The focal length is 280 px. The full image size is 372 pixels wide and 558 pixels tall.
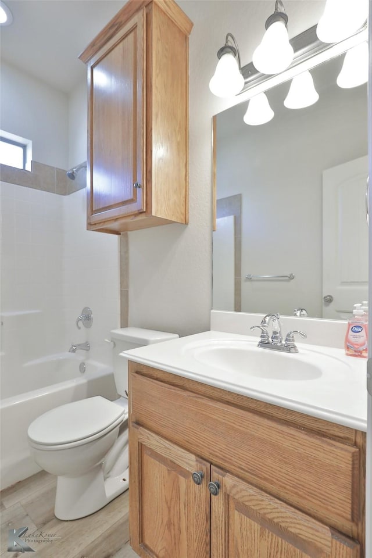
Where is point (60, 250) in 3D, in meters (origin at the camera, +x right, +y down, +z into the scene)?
(-1.16, -0.26, 2.57)

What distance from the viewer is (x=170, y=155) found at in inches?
54.0

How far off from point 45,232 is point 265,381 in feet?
7.81

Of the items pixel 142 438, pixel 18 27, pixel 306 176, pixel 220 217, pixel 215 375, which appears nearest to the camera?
pixel 215 375

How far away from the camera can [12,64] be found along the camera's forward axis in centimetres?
215

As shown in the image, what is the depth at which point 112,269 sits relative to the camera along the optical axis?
2002 millimetres

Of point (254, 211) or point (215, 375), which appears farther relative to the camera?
point (254, 211)

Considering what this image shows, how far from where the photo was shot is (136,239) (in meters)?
1.78

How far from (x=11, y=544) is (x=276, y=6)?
238cm

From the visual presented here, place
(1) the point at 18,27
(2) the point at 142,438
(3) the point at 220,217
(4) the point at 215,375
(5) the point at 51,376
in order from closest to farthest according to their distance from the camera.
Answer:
(4) the point at 215,375, (2) the point at 142,438, (3) the point at 220,217, (1) the point at 18,27, (5) the point at 51,376

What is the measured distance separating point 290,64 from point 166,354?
4.04 ft

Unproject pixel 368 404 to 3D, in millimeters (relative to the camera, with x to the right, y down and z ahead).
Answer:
(263, 181, 400)

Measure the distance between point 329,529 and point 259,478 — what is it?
0.50ft

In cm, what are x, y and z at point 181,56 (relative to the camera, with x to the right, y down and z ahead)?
(-2, -114, 142)

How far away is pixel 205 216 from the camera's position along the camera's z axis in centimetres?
142

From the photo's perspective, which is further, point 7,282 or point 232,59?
point 7,282

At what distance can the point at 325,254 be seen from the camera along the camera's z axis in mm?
1053

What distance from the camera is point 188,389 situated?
799 millimetres

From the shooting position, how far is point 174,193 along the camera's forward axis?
1401 mm

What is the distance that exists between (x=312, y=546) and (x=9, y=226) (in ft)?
8.31

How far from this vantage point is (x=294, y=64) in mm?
1108

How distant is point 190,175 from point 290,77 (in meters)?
0.59
